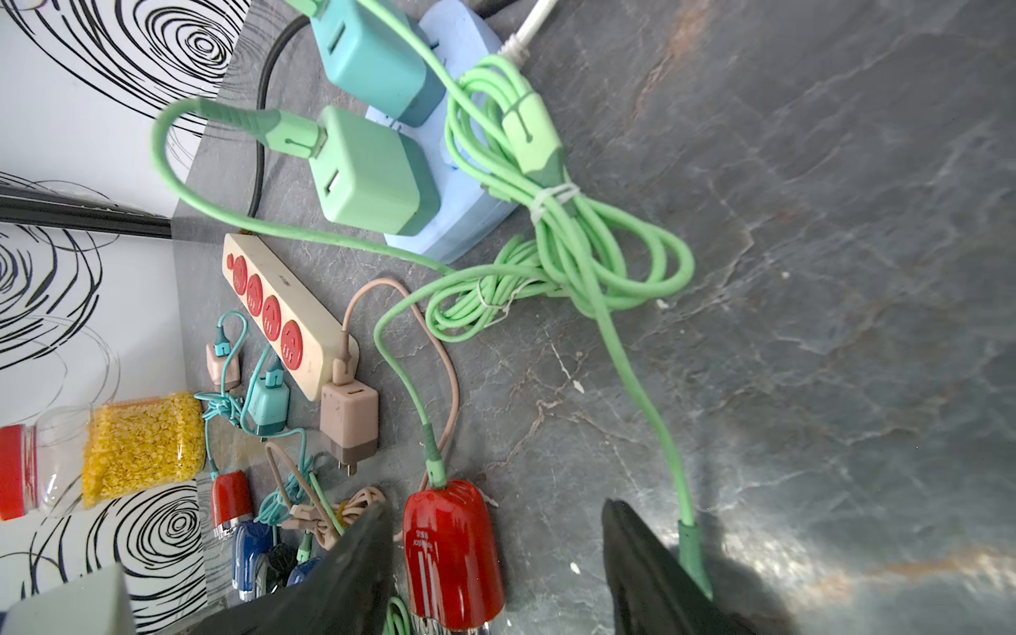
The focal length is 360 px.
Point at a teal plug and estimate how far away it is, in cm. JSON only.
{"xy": [375, 67], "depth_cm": 14.1}
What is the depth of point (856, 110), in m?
0.102
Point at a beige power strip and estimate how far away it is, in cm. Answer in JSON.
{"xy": [294, 320], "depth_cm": 28.1}
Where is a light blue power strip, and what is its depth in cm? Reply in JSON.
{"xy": [471, 212], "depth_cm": 16.4}
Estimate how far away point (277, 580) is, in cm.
33.4
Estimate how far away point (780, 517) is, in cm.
11.5
